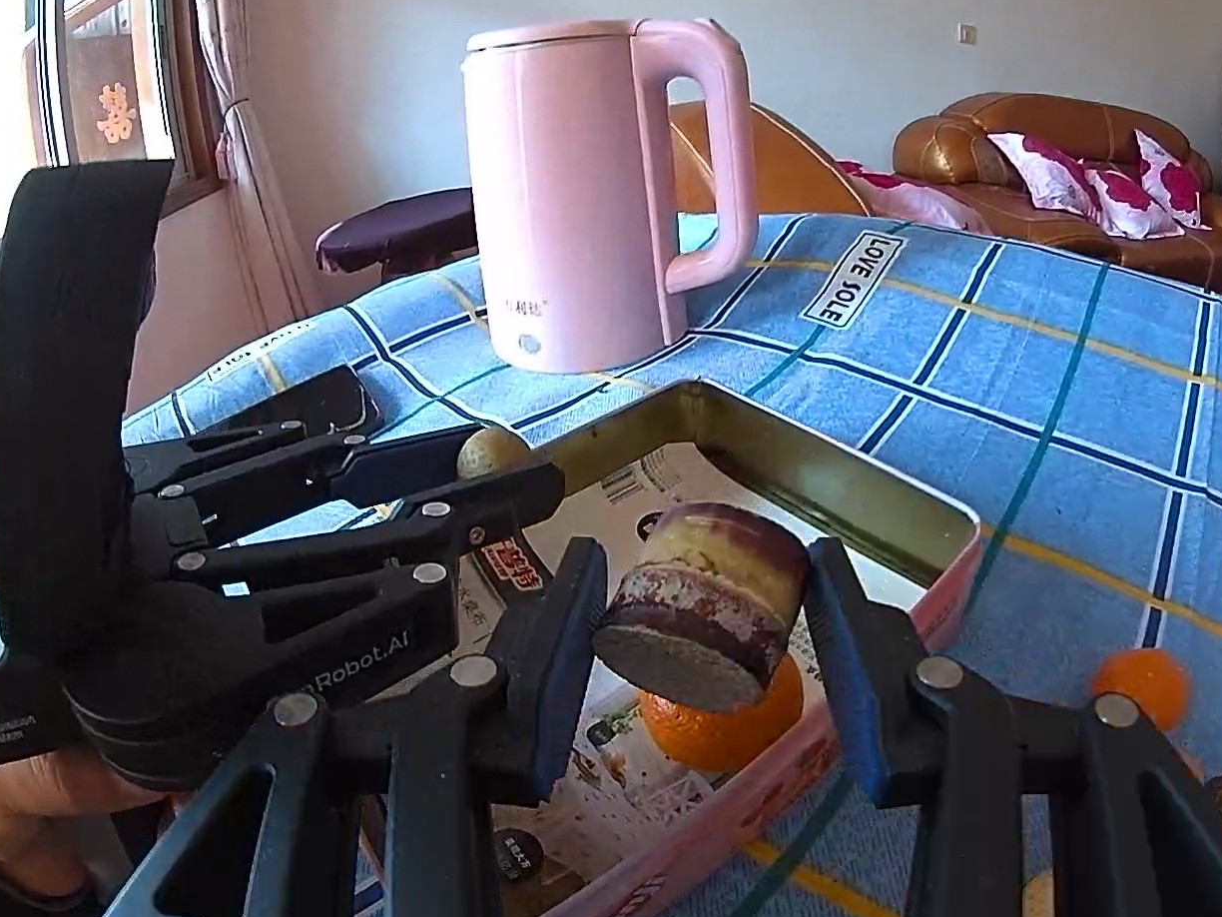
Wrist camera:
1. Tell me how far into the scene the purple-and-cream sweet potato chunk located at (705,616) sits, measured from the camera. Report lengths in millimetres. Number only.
92
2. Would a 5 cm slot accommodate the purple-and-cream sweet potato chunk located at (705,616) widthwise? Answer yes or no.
Yes
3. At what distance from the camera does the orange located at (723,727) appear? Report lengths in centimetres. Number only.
14.2
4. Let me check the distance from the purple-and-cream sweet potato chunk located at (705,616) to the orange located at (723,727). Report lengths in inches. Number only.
2.8
